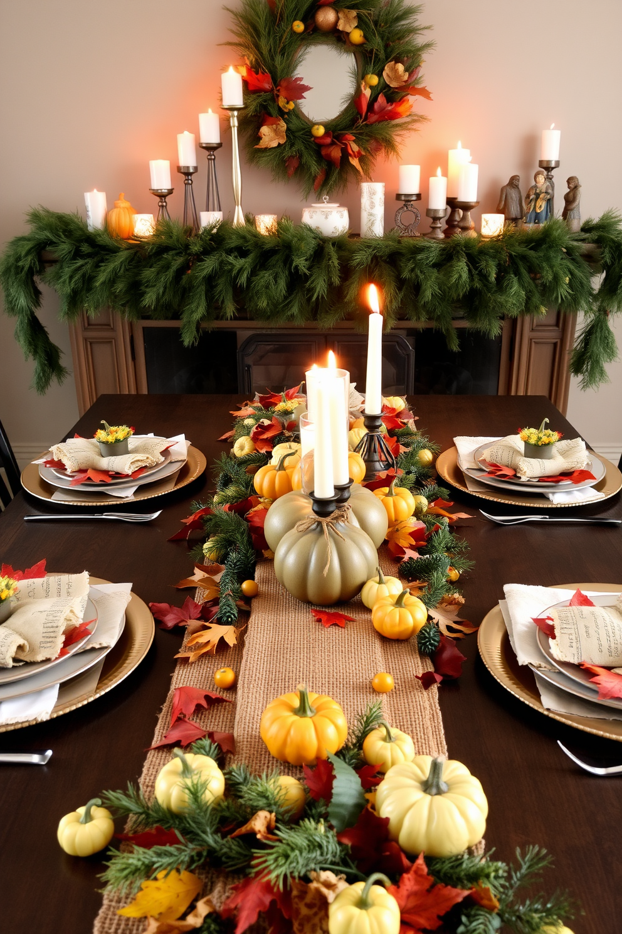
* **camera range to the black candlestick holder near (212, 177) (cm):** 359.0
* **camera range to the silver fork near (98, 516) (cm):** 181.1
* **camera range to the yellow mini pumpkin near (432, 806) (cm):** 116.5
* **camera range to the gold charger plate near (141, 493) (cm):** 187.5
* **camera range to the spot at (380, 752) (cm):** 124.6
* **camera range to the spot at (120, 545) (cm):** 172.3
